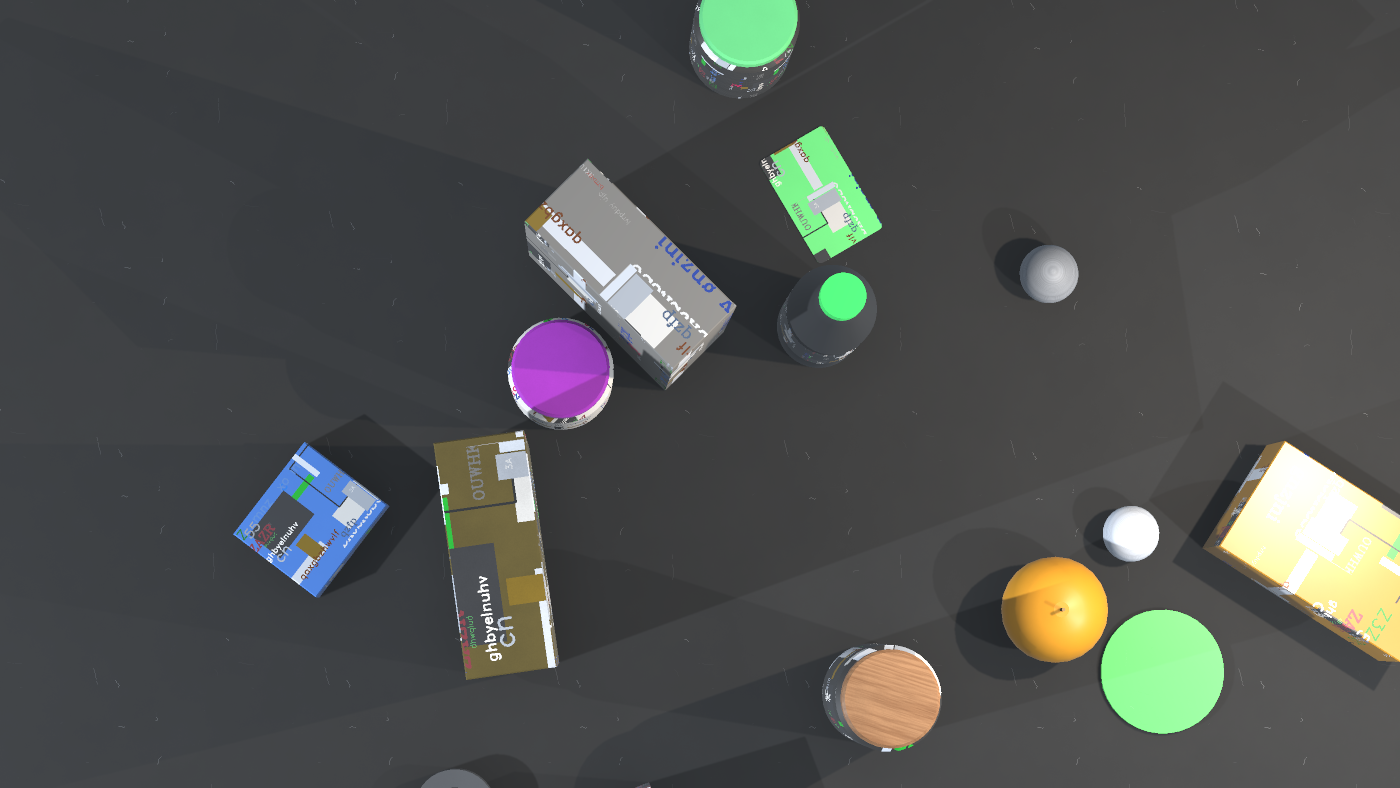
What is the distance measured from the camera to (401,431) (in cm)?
239.0

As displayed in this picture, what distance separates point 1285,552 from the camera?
2.341m

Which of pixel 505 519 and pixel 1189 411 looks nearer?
pixel 505 519

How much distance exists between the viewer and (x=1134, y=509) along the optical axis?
2.374 m

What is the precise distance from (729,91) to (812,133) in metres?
0.073

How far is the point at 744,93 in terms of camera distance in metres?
2.387

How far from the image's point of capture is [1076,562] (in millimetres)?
2359

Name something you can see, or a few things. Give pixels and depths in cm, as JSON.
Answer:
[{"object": "card", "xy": [821, 194], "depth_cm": 241.1}, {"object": "coaster", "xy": [1162, 671], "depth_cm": 239.4}]

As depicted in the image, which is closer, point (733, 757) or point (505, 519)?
point (505, 519)

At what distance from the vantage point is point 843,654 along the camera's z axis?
7.758 feet

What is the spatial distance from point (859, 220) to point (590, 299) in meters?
0.241

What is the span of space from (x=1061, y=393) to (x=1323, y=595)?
0.236 meters

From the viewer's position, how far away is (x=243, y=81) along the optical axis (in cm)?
240.3

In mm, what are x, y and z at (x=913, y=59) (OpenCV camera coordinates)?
(154, -242, 2421)

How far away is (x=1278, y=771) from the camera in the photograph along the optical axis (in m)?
2.396

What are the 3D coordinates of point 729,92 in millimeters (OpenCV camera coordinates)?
(21, -215, 2387)

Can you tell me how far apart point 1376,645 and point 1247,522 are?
0.408 feet

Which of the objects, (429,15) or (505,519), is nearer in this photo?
(505,519)
